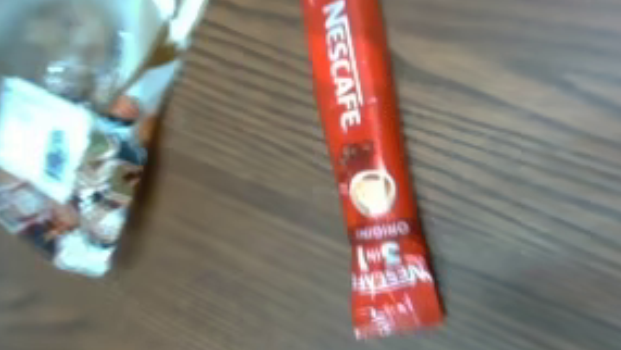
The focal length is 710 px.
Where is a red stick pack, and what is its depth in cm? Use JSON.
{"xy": [357, 98], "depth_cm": 25.7}
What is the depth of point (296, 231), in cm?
28.5
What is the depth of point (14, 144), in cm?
31.0
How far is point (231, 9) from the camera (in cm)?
29.2
